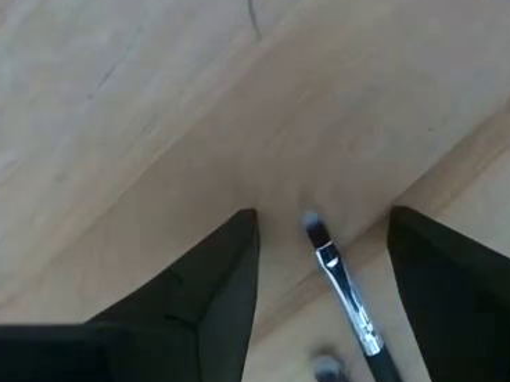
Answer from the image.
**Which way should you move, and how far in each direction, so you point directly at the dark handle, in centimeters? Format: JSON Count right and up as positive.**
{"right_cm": 1.4, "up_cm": -2.6}

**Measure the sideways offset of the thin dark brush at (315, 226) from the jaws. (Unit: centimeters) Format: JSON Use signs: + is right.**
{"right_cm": -0.2}

